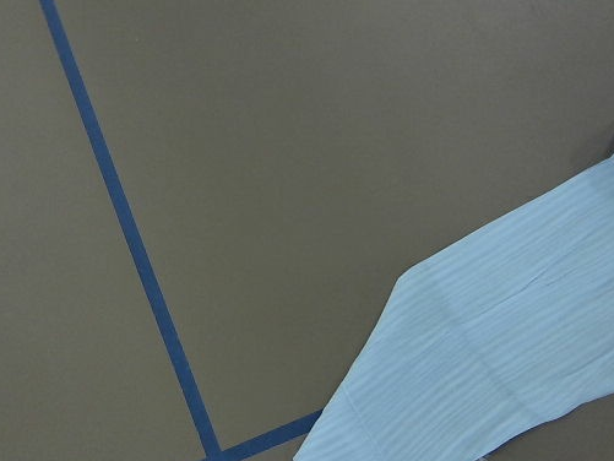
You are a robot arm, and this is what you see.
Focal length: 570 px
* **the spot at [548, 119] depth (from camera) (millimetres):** 401
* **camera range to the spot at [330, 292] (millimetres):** 377
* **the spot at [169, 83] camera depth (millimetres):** 409
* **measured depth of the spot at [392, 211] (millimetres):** 388
